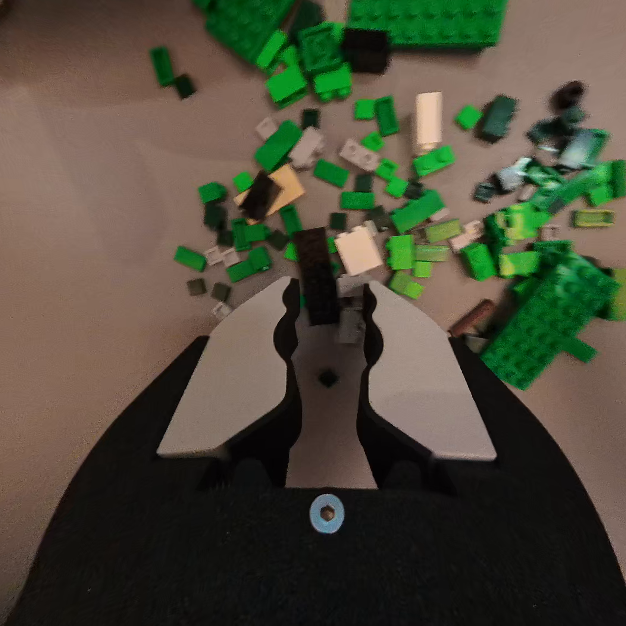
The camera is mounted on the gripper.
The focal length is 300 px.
### Distance from the long black studded plate seen at (315,269) to the green studded assembly seen at (546,319)?
Approximately 10.9 centimeters.

### For this image, determine the depth of the long black studded plate seen at (315,269).
Approximately 14.9 centimeters.

### Can you tell if the green studded assembly seen at (546,319) is more than 30 centimeters away from the camera? Yes or no?
No.

### In terms of distance from the camera, does the spot at pixel (194,107) exceed the spot at pixel (375,409)? Yes or no?
Yes.

### Depth estimate for the spot at pixel (325,72), please.
Approximately 13.1 centimeters.

### Between the white brick seen at (360,252) and the spot at pixel (58,287), what's closest to the camera?
The white brick seen at (360,252).

### I need to know which of the spot at pixel (344,161) and the spot at pixel (338,599) is farther from the camera.
The spot at pixel (344,161).

### What's the range from the camera to the spot at pixel (95,3)?
Approximately 14.8 centimeters.

